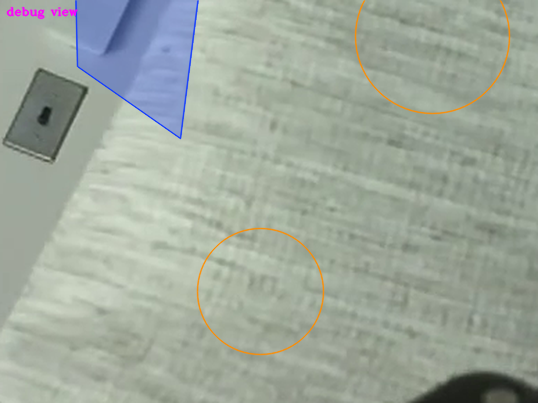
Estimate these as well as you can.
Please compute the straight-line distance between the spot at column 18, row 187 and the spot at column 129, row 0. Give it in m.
0.30 m.
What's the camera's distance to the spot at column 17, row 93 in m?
1.44 m.
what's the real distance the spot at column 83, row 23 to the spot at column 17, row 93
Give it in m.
0.13 m.
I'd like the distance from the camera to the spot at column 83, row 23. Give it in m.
1.46 m.
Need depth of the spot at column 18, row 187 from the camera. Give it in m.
1.42 m.
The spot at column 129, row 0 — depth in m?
1.46 m.
